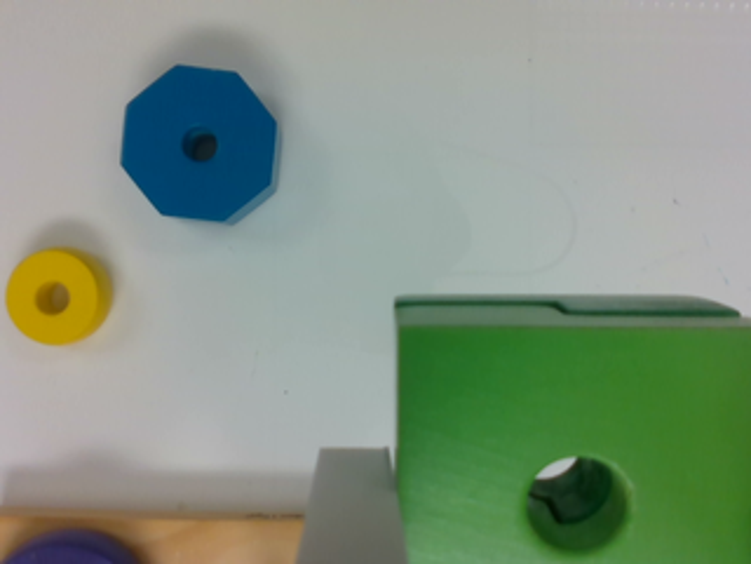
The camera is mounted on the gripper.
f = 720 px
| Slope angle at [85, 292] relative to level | 11° |
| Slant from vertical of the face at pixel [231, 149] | 89° |
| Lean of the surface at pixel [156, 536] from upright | 89° |
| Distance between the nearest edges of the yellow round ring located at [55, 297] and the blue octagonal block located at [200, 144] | 0.043 meters |
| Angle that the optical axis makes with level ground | 88° |
